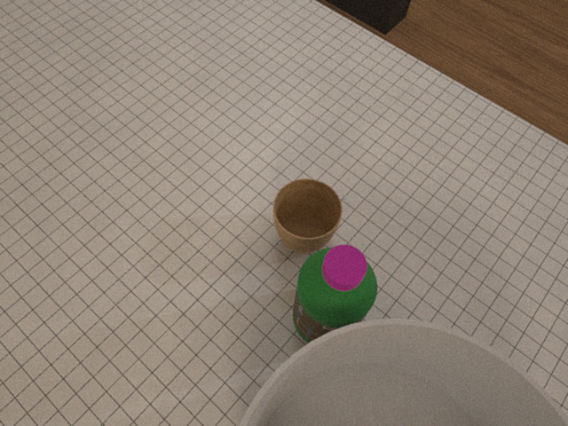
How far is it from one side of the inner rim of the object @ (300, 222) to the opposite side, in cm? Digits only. 6.2
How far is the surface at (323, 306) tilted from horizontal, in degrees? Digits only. 56
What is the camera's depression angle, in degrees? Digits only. 62
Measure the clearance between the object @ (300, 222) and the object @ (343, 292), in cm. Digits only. 2.5
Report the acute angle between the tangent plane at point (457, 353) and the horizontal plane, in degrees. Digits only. 88
